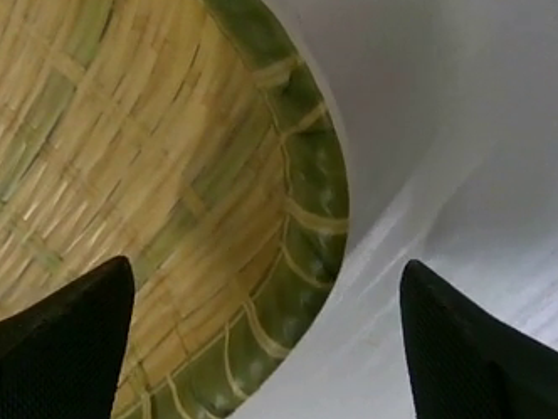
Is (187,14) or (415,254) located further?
(415,254)

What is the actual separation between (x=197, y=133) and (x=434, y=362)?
0.067 m

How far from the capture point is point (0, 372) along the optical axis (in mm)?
85

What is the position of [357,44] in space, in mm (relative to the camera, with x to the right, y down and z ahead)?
(16, -35, 138)

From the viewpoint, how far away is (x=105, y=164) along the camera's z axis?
0.163 metres

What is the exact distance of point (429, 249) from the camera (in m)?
0.154

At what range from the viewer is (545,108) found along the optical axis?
0.131m

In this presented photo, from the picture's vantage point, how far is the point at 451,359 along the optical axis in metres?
0.103

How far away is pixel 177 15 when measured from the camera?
0.126 metres

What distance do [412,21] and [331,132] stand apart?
0.119 feet

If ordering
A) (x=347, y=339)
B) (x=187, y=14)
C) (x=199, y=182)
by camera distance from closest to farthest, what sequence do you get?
1. (x=187, y=14)
2. (x=199, y=182)
3. (x=347, y=339)

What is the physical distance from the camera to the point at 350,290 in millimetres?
167

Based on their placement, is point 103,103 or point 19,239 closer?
point 103,103

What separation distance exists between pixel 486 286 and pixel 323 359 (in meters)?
0.050

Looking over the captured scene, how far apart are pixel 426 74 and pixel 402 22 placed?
12 mm

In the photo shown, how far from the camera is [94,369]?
12.2 cm

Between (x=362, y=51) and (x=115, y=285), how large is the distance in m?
0.071

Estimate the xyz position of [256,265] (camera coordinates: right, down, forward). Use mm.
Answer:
(-5, 12, 143)

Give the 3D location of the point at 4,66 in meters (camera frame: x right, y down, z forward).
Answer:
(-0.068, -0.035, 0.162)

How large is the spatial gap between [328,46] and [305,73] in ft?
0.108

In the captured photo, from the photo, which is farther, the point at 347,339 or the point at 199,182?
the point at 347,339

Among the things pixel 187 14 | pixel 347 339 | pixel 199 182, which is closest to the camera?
pixel 187 14

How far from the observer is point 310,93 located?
111 millimetres
